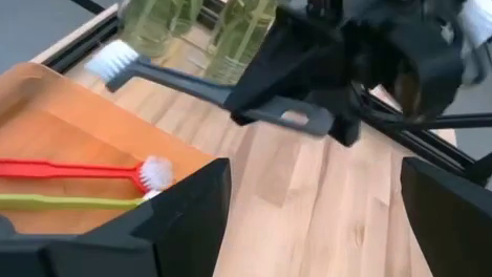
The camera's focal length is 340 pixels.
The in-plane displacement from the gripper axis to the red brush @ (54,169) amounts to 26 cm to the left and 12 cm down.
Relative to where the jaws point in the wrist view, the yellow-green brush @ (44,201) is 14 cm down.
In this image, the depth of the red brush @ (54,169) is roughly 35 cm.
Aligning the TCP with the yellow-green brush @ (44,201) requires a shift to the left.
